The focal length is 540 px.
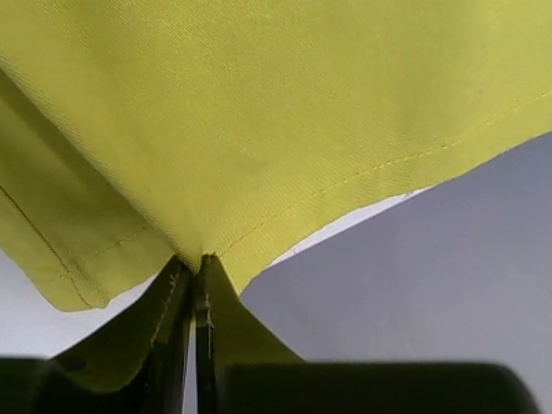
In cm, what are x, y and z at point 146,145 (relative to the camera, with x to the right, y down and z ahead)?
(-3.3, -1.6, 13.5)

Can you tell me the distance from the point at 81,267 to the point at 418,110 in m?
0.109

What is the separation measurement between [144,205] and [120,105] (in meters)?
0.030

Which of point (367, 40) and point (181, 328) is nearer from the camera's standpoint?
point (181, 328)

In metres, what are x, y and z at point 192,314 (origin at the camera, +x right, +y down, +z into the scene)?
(-0.017, 0.022, 0.108)

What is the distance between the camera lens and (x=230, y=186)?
0.155 m

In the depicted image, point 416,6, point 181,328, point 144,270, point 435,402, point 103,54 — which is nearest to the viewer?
point 435,402

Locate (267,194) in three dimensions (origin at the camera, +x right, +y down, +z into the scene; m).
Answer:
(-0.003, -0.004, 0.164)

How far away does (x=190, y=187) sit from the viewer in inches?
5.89

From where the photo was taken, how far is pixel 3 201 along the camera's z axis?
0.428 ft

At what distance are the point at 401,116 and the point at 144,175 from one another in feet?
0.252

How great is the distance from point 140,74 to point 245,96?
2.8 cm

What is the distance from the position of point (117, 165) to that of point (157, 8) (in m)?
0.041

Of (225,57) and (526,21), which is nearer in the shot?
(225,57)

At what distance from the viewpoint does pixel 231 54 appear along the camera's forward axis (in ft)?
0.416

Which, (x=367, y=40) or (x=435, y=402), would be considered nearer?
(x=435, y=402)

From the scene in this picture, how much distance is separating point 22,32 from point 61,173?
4.0 centimetres

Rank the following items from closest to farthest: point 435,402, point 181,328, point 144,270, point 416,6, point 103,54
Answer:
point 435,402 → point 181,328 → point 103,54 → point 416,6 → point 144,270

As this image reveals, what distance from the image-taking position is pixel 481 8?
14.3 centimetres

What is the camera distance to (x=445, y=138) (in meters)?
0.174

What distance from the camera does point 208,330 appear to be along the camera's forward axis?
3.51 inches

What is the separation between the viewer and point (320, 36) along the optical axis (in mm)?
134

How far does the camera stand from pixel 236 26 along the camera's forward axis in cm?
12.2
